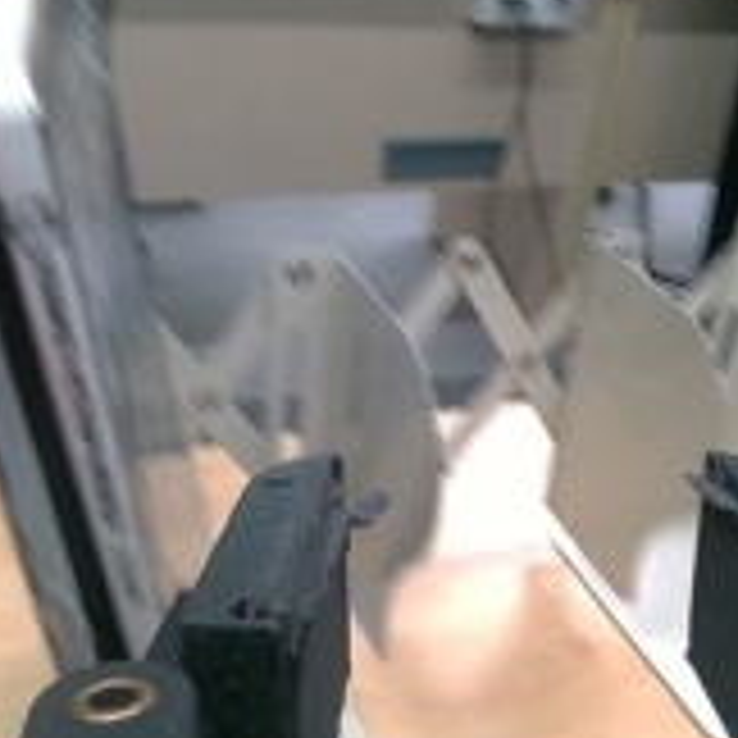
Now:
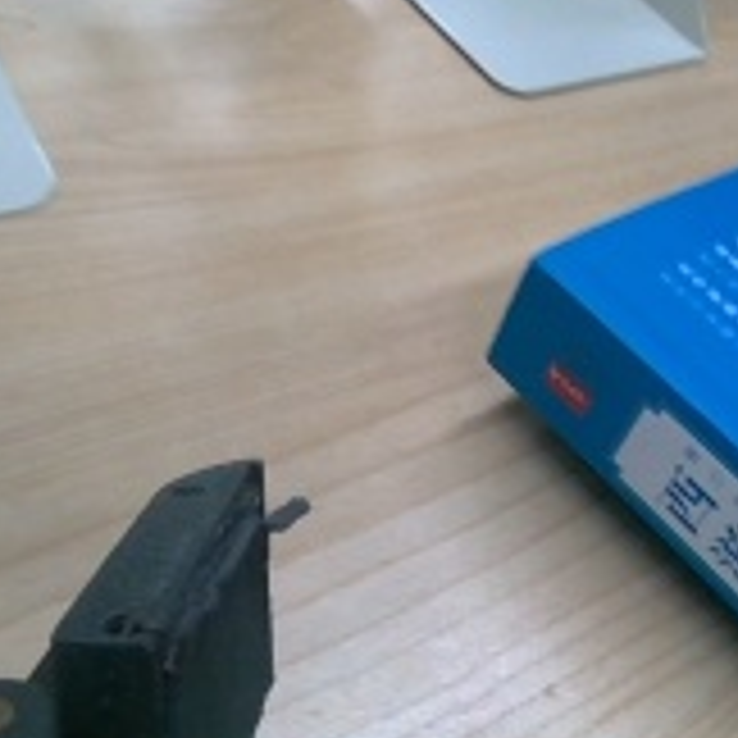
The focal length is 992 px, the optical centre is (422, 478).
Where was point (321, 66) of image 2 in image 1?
[580, 726]
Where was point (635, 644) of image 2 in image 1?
out of view
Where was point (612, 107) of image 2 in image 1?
out of view
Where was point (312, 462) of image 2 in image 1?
out of view
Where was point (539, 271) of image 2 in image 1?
out of view
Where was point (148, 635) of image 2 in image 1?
on the gripper
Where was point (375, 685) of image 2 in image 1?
out of view
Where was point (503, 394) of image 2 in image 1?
out of view
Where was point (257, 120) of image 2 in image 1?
out of view
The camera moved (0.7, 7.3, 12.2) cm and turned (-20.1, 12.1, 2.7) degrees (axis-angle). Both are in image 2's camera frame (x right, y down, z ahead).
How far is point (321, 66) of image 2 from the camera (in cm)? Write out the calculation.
In image 1: (580, 726)
Lens distortion: small
Corrected for the turn = (580, 726) rotated by (20.1, -12.1, -2.7) degrees = (369, 368)
Disparity in y = 368 − 66 = 302 px
Pixels from centre = 368 − 478 = -110 px
Depth = (focal length × move down − pixels from centre × move ahead) / disparity = (992 × 7.3 − (-110) × 12.2) / 302 = (7241.6 − (-1342)) / 302 = 8583.6 / 302 = 28.4 cm
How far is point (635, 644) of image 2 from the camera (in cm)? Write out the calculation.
In image 1: out of view, so can't triangulate
Depth by eye ≈ 19.2 cm
